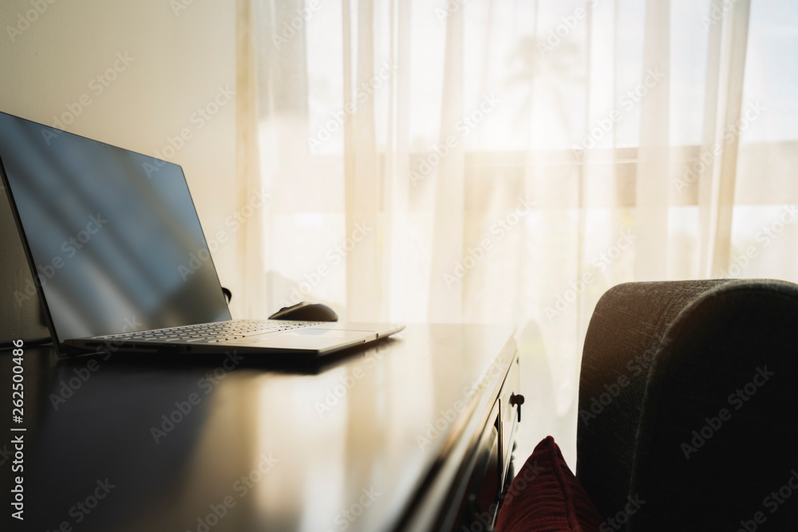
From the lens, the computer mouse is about 0.655 meters away.
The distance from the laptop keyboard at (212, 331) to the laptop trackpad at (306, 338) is 0.095 meters.
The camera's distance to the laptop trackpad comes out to 0.421 meters.
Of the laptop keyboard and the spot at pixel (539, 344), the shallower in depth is the laptop keyboard.
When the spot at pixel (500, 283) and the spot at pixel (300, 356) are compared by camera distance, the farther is the spot at pixel (500, 283).
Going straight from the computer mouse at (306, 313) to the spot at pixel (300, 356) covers 0.283 meters.
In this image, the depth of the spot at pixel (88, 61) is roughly 0.594 meters.
